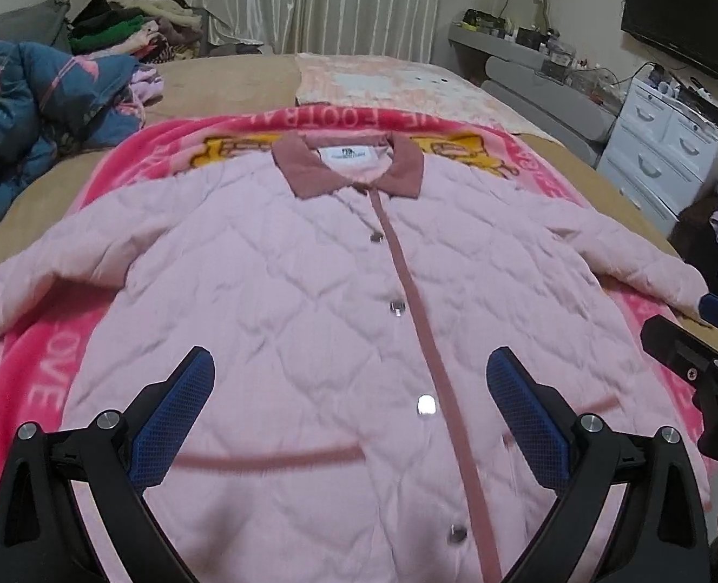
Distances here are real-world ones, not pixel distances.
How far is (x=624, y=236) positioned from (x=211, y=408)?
0.619 metres

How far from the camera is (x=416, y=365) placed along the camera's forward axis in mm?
256

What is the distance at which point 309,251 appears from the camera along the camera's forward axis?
34.0 centimetres

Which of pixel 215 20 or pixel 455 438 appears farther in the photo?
pixel 215 20

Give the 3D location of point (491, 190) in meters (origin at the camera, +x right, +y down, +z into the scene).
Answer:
(0.201, -0.148, 0.457)

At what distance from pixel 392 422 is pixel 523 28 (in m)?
2.737

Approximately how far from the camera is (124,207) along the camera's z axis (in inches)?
13.08

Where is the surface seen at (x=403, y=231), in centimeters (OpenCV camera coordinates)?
(5.3, -7.0, 38.3)

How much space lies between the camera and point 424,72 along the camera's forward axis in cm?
123.9

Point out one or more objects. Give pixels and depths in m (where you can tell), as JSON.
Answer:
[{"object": "bright pink blanket", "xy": [40, 382]}, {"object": "bed", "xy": [235, 78], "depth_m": 0.932}]

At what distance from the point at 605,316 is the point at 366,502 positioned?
323 millimetres

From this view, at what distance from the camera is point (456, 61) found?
2.385m

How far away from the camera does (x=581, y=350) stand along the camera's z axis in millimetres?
279

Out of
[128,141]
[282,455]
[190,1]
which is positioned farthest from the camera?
[190,1]

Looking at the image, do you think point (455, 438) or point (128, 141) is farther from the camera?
point (128, 141)

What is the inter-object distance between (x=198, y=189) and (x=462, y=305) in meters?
0.348

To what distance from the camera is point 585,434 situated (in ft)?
0.205

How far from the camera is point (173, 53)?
4.607 ft
